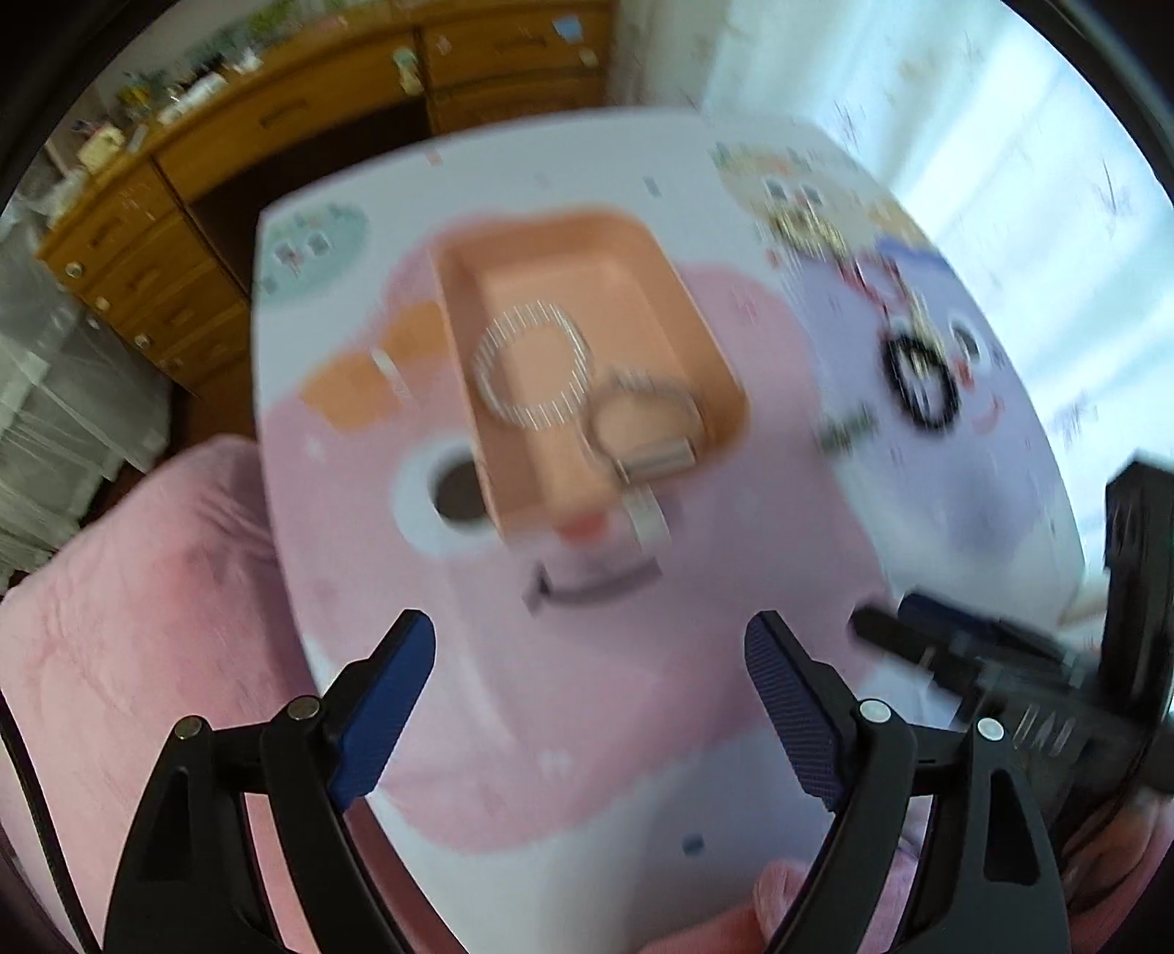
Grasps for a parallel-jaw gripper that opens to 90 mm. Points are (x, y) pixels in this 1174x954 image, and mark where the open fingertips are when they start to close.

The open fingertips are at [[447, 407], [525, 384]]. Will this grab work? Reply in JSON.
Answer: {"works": true}

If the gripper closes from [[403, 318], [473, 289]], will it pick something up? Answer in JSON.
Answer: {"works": false, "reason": "off_balance"}

